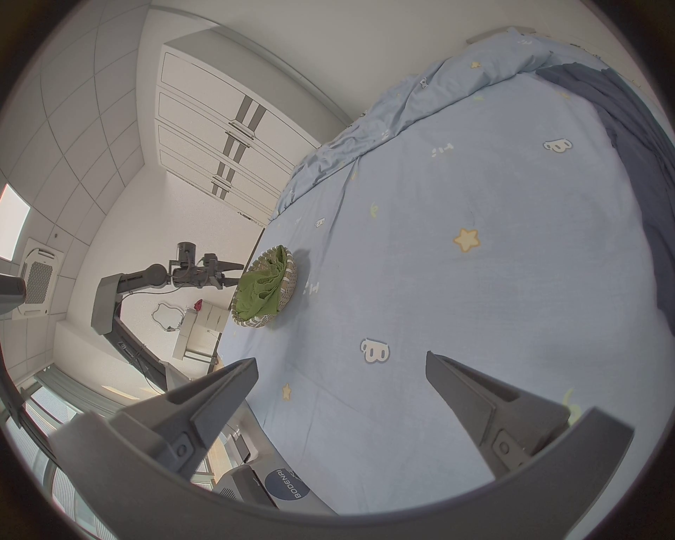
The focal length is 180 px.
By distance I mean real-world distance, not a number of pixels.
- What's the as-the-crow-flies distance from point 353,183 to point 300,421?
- 24.4 inches
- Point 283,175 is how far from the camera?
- 58.9 inches
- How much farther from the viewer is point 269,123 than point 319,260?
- 22.0 inches
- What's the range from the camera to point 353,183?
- 21.1 inches
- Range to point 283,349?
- 16.3 inches
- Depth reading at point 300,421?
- 10.8 inches
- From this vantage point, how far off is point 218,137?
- 46.1 inches
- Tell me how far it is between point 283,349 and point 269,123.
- 56.2 inches
